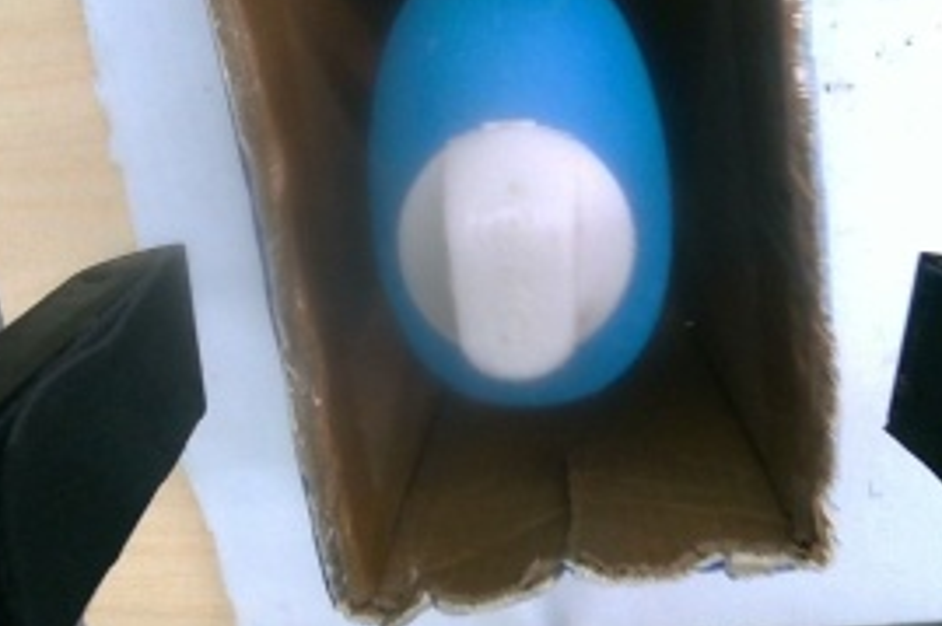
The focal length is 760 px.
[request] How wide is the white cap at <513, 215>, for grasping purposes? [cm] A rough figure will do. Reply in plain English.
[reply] The white cap at <513, 215> is approximately 3 cm in width.
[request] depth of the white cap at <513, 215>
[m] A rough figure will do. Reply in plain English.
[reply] The distance between the lens and the white cap at <513, 215> is 0.10 m.
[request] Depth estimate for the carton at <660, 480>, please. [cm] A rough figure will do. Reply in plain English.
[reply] The distance from the camera to the carton at <660, 480> is 17 cm.
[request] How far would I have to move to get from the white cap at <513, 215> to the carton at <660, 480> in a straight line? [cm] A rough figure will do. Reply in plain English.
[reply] The distance of the white cap at <513, 215> from the carton at <660, 480> is about 10 cm.
